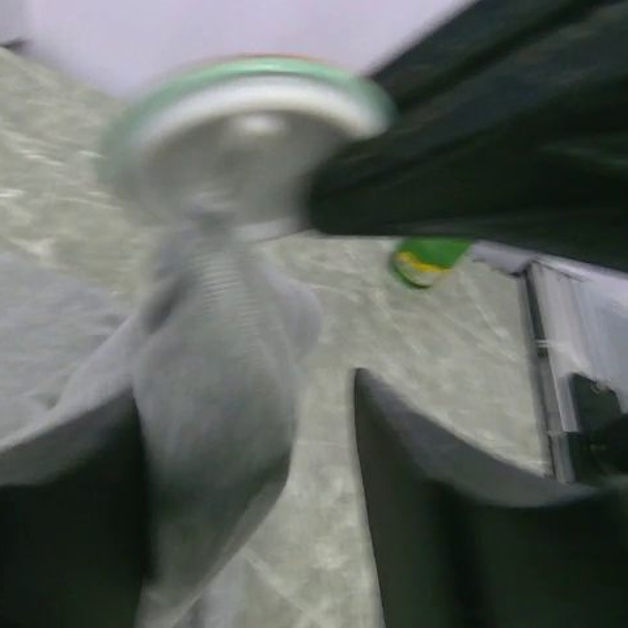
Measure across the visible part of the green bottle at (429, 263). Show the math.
Actual span ~ 6.9 cm
Opposite edges: (391, 263), (455, 263)
Apparent span = 455 - 391 = 64 px
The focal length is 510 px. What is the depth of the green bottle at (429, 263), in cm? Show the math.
Depth = focal length * actual span / apparent span = 510 * 6.9 / 64 = 55.0 cm
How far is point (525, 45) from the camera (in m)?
0.061
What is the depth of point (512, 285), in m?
0.660
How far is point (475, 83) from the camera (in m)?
0.063
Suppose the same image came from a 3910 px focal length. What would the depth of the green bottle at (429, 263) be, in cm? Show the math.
Depth = focal length * actual span / apparent span = 3910 * 6.9 / 64 = 421.5 cm
